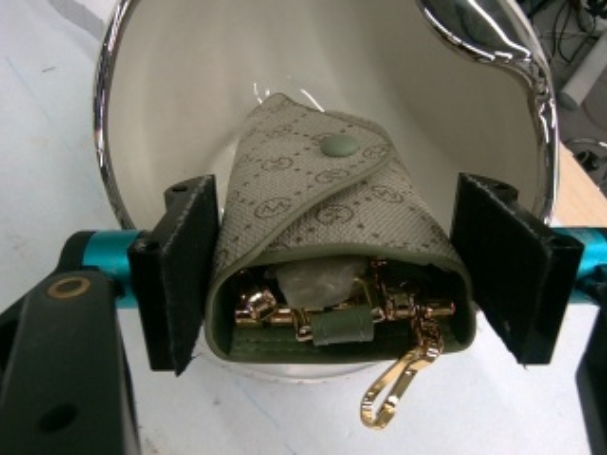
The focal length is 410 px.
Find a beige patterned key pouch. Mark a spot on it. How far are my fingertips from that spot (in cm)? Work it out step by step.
Where the fingertips would meet: pixel (335, 251), depth: about 11.2 cm
Beige patterned key pouch: pixel (338, 266), depth: about 8.8 cm
Ahead = object depth - fingertip depth = 8.8 - 11.2 = -2.4 cm
Right of the fingertips: about -0.1 cm
Down from the fingertips: about 0.2 cm
Total distance = sqrt(ahead^2 + right^2 + down^2) = sqrt((-2.4)^2 + (-0.1)^2 + 0.2^2) = 2.4 cm
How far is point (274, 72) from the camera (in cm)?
15.3
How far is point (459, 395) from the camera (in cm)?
19.5
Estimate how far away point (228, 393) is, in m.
0.17
